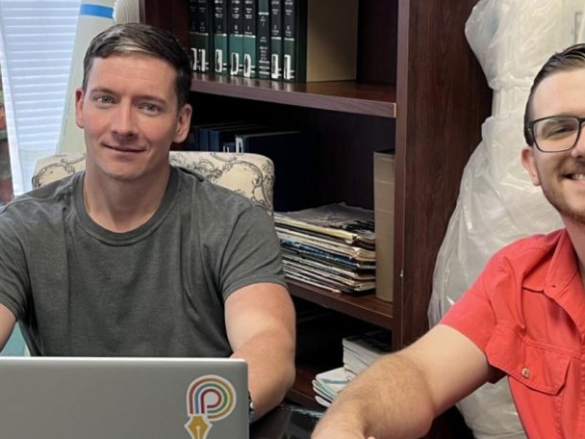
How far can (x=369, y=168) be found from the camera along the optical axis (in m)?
2.66

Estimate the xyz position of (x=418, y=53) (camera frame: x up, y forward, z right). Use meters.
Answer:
(0.35, 2.04, 0.27)

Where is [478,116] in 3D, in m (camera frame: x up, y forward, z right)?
(0.23, 2.16, 0.42)

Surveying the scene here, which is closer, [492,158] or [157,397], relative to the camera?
[157,397]

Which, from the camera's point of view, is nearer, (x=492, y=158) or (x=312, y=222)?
(x=492, y=158)

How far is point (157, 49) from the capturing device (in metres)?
1.82

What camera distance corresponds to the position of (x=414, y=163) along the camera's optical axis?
81.9 inches

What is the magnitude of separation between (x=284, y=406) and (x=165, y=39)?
768mm

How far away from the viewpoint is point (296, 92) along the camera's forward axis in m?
2.34

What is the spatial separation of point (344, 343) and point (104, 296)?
0.83 metres

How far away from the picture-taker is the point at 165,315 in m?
1.80

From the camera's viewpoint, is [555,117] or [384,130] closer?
[555,117]

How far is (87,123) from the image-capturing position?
180cm

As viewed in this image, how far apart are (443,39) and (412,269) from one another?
0.50m

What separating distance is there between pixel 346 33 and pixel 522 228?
877mm

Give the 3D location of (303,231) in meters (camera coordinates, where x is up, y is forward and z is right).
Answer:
(-0.03, 2.48, 0.03)

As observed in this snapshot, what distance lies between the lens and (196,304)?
1.81m

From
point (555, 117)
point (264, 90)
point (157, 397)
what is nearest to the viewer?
point (157, 397)

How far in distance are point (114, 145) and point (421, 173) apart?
0.69 meters

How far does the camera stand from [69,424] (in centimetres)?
82

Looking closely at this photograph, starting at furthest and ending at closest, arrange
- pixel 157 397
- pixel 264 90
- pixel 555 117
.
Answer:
pixel 264 90 > pixel 555 117 > pixel 157 397

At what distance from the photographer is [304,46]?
8.22 ft

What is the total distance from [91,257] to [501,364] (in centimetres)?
79
